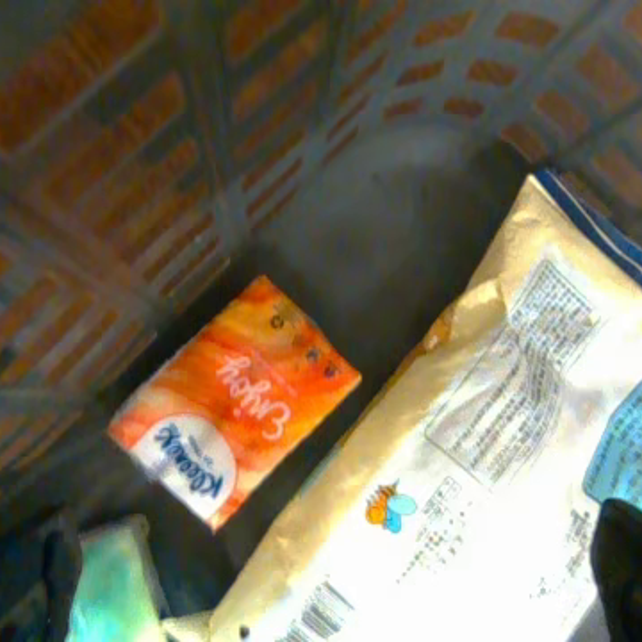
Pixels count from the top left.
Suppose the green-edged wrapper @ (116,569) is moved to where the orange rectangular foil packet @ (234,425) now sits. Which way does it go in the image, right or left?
right
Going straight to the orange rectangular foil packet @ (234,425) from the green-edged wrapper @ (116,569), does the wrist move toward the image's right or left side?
right
